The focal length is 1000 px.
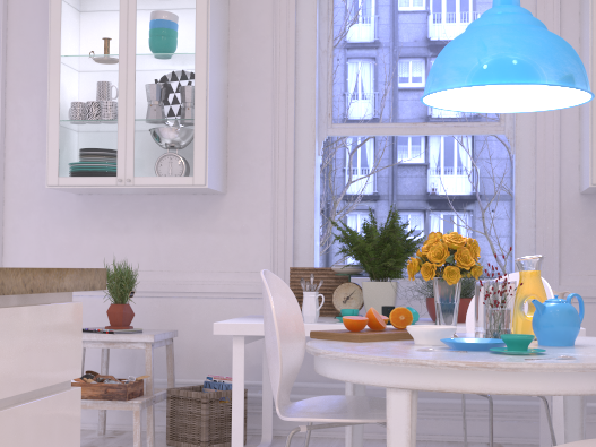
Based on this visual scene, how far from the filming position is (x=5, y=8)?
5.47 metres

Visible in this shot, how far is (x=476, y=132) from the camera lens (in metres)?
5.18

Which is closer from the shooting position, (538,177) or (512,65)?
(512,65)

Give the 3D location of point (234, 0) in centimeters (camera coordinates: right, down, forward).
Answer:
(-33, -117, 529)

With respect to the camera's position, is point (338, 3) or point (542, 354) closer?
point (542, 354)

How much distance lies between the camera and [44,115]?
5428mm

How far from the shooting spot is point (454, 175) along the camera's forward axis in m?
8.37

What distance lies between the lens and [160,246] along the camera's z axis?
5.29m

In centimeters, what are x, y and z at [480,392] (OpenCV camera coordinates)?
(44, 40, 238)

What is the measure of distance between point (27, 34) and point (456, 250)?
3.25m

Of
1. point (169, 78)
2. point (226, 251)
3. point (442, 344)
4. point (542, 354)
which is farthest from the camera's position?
point (226, 251)

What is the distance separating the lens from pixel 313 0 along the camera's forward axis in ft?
17.2

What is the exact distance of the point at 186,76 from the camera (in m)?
4.90

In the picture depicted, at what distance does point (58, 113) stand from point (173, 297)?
3.62ft

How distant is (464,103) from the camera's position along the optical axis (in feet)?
11.7

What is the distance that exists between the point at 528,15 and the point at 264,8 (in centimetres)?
227

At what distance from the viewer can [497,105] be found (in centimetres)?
358

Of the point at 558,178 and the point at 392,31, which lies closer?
the point at 558,178

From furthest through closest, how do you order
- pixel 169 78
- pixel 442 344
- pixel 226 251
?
pixel 226 251
pixel 169 78
pixel 442 344

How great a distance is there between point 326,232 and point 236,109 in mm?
1838

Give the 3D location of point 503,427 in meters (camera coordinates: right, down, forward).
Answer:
(1.02, 1.01, 4.95)

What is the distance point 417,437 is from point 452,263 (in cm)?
211

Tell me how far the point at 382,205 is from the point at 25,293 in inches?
270
